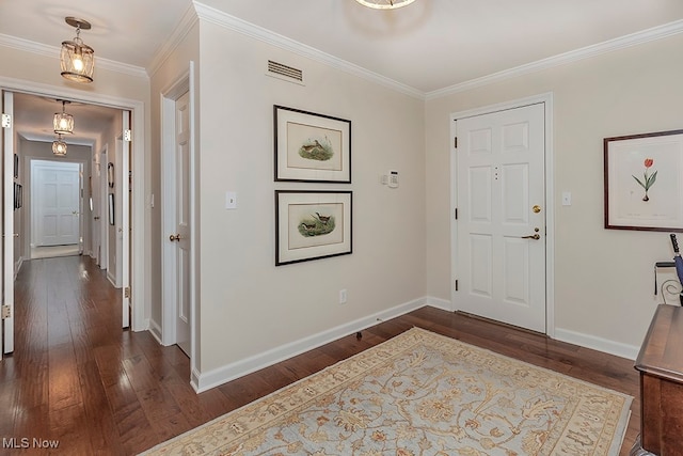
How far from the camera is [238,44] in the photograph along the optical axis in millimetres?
2438

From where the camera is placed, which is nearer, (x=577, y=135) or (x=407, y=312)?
(x=577, y=135)

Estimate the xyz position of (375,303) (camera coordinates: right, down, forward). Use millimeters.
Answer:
(348, 784, 3559)

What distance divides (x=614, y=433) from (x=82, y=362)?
359 cm

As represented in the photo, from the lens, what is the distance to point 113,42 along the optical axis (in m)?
2.70

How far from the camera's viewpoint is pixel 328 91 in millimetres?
3037

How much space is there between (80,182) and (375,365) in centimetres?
886

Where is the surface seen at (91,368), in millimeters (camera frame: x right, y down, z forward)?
(-1884, 1060, 2590)

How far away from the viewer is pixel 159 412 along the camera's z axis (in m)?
2.05

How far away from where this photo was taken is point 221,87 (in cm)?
236

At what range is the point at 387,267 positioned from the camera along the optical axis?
145 inches

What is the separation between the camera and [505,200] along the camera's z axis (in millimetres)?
3469

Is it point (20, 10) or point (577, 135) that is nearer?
point (20, 10)

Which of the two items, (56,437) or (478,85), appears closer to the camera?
(56,437)

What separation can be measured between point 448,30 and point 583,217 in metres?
1.93

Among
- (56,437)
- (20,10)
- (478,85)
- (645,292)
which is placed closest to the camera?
(56,437)

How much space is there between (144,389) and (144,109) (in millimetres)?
2501

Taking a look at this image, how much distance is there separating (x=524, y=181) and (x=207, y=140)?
285 centimetres

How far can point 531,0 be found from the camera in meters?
2.20

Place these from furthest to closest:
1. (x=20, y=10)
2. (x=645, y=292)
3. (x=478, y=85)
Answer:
(x=478, y=85)
(x=645, y=292)
(x=20, y=10)

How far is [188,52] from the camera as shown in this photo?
2430mm

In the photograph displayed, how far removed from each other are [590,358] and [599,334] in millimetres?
294

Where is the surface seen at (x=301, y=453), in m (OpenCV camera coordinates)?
(-0.20, 1.12, 1.71)
